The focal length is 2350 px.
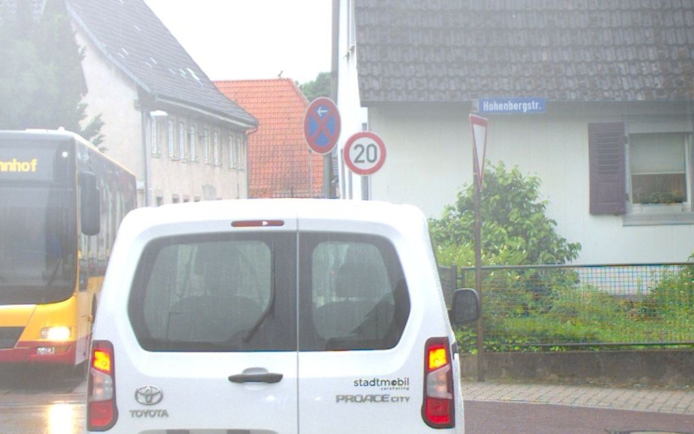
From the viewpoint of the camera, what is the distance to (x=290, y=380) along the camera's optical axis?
10.5 metres

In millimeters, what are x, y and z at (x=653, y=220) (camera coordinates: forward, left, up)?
(32613, -4240, -48)

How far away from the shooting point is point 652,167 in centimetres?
3286

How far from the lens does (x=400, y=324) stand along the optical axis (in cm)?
1054

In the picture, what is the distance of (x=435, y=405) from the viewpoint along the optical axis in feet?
34.5

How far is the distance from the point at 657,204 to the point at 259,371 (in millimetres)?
22853

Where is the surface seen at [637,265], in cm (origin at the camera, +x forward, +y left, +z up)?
(3260, -403, -67)

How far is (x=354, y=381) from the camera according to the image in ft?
34.4

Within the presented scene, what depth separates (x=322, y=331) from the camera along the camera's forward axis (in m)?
10.5

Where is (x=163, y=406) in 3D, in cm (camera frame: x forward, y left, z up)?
(1051, 82, -84)

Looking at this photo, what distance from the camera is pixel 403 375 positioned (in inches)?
414

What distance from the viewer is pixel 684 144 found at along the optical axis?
33.0 m

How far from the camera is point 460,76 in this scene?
3250 cm

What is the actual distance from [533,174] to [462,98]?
4.91 feet

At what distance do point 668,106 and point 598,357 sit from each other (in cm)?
1007
